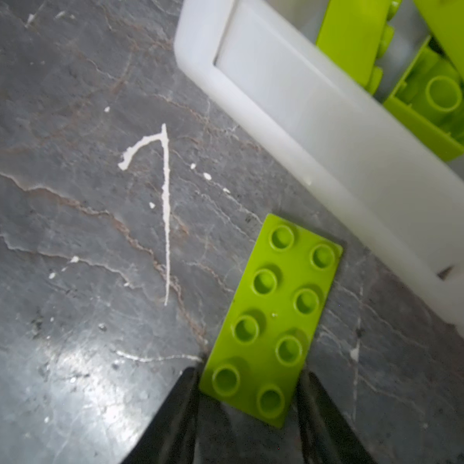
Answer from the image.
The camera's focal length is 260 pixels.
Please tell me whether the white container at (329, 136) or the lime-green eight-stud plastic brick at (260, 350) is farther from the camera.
The lime-green eight-stud plastic brick.
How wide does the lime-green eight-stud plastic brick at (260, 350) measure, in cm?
3.3 centimeters.
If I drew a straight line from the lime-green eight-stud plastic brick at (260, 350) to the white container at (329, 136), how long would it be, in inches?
2.8 inches.
